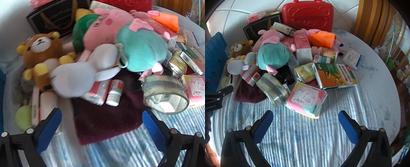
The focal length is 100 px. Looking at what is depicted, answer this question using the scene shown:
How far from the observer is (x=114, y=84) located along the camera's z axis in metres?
0.21

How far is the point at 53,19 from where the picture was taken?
0.32 metres

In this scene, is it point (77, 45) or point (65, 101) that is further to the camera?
point (77, 45)

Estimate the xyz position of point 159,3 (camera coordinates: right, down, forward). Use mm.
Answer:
(487, -669, 577)

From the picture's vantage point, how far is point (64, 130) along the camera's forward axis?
8.36 inches

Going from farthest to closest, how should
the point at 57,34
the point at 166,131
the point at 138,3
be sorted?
the point at 138,3 > the point at 57,34 > the point at 166,131

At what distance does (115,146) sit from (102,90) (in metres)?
0.12

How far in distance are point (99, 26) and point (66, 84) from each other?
0.478ft

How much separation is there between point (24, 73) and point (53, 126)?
172 millimetres

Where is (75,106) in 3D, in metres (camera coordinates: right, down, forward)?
(-0.060, 0.054, 0.227)

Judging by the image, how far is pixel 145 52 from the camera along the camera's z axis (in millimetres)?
163

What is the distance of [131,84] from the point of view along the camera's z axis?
22.1 cm

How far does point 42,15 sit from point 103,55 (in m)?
0.34

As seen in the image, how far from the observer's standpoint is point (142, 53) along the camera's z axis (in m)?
0.17

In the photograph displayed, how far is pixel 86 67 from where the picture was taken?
0.16 m

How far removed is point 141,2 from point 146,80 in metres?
0.41

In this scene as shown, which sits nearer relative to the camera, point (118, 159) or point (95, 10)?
point (118, 159)

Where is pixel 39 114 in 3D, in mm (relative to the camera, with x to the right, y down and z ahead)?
(-147, 75, 204)

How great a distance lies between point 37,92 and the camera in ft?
0.78

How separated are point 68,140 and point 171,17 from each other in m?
0.47

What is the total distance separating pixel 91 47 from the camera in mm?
230

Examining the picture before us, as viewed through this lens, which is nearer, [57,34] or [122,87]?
[122,87]

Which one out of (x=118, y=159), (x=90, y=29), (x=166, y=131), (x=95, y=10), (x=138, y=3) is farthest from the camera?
(x=138, y=3)
